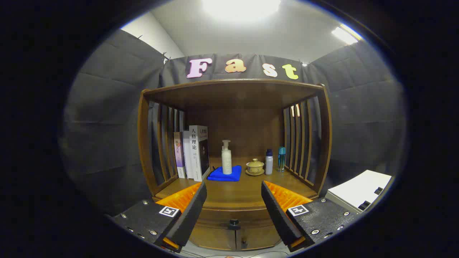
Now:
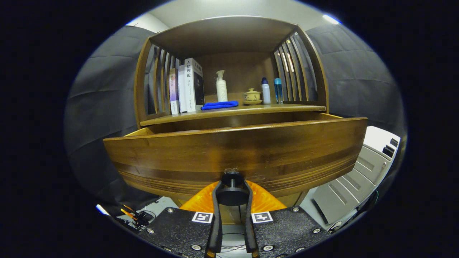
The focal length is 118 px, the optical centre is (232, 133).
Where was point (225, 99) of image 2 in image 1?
[229, 169]
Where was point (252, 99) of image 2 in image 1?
[255, 171]
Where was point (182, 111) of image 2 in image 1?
[188, 177]
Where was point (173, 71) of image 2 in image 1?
[177, 135]
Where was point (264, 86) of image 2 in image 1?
[268, 158]
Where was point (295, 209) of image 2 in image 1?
on the gripper
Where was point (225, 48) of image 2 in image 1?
[233, 106]
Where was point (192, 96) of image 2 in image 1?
[198, 168]
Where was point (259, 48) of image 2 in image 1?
[269, 107]
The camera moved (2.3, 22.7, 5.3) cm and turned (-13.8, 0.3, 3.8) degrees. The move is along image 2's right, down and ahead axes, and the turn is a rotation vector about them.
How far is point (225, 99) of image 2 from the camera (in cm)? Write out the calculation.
Match in image 1: (229, 169)
Lens distortion: too large to triangulate
Estimated depth: about 48.3 cm
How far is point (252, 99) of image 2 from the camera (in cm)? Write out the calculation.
Match in image 1: (255, 171)
Lens distortion: too large to triangulate
Estimated depth: about 46.7 cm
